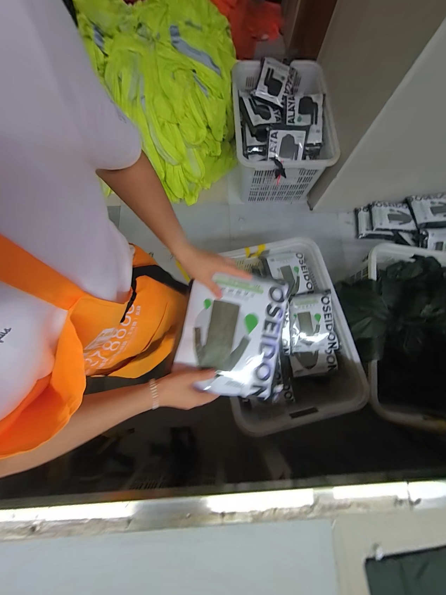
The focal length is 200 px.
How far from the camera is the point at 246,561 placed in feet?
1.431

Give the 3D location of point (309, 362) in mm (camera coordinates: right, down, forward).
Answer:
(414, 312, 969)

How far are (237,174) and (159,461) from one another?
180.8cm

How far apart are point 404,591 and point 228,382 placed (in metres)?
0.493

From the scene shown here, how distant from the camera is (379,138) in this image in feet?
3.593

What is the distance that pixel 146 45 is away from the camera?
3.515 ft

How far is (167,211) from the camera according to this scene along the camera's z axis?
35.8 centimetres

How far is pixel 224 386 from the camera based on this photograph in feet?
1.335

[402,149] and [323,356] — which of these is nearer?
[323,356]

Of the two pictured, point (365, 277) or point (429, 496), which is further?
point (365, 277)

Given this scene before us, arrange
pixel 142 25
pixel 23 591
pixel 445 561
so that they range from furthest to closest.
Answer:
pixel 142 25, pixel 23 591, pixel 445 561

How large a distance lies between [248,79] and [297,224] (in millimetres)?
1018

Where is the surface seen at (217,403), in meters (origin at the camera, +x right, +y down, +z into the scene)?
(-0.030, 0.585, 1.124)

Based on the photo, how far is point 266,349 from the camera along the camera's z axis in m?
0.423

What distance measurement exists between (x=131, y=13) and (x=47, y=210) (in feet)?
6.097

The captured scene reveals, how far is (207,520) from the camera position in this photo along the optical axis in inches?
15.83

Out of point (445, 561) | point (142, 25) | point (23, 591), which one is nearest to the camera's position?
point (445, 561)

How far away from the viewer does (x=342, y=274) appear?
1.504 meters

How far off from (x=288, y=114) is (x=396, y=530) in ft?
5.799

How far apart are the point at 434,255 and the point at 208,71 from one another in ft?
5.089

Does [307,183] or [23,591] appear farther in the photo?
[307,183]

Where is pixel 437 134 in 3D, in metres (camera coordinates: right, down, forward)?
(1.128, -0.855, 1.066)

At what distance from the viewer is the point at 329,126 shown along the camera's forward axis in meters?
1.172
